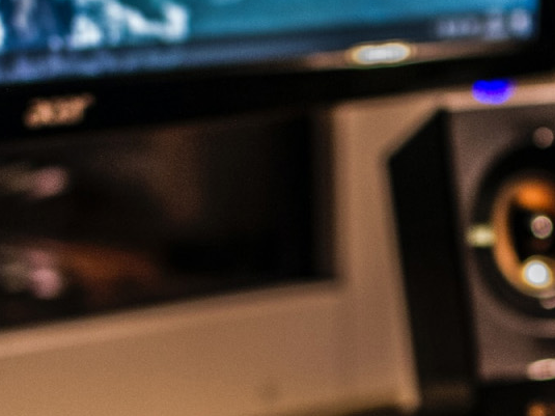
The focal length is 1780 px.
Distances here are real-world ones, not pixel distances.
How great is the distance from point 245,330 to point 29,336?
0.16 metres

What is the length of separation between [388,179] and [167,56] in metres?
0.22

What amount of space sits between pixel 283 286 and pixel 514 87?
21 cm

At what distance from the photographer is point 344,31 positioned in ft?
3.34

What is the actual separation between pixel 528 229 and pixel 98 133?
12.4 inches

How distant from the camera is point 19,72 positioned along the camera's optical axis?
34.8 inches

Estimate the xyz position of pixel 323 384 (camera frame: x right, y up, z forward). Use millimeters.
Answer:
(31, -119, 1198)

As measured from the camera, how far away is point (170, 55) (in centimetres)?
95

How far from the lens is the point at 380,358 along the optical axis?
124 centimetres

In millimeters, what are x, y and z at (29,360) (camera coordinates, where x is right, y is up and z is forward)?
(-147, -90, 1054)

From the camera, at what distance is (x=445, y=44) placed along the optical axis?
106 cm

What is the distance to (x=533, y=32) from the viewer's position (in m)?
1.10

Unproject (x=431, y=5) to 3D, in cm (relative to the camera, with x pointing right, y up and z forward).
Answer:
(9, 12, 106)

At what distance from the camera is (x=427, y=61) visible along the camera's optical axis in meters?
1.05

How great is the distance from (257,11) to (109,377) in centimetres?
25

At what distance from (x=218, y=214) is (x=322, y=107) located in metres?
0.21

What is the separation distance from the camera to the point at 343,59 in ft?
3.33

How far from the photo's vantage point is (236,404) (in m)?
1.15
